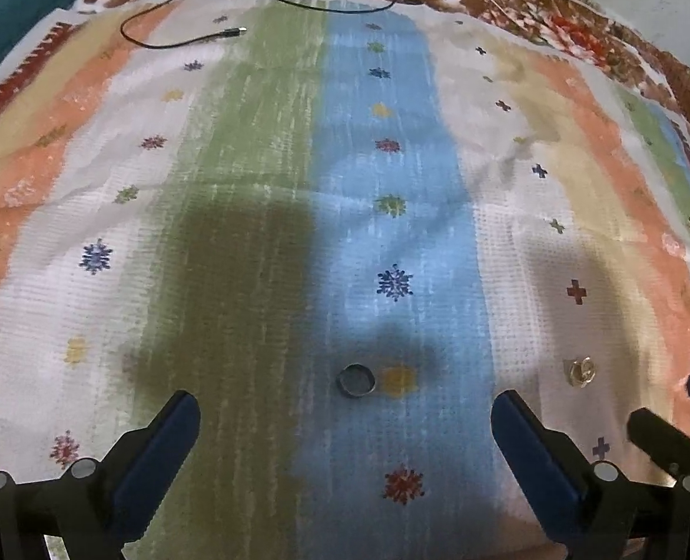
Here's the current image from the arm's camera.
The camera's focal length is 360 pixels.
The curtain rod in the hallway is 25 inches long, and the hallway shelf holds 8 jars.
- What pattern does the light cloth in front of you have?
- It has wide coloured stripes with small snowflake-like and cross-shaped motifs.
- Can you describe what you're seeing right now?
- I see a dark ring and a small gold-coloured item lying on a striped, patterned cloth, with a black cable at the far end and gripper fingers in the foreground.
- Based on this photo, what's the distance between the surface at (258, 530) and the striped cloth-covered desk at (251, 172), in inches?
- 8.6 inches
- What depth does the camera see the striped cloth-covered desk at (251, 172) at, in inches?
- 9.4 inches
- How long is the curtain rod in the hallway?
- 25 inches.
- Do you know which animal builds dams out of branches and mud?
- Beavers build dams out of branches and mud.
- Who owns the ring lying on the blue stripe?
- I can't tell from the photo.
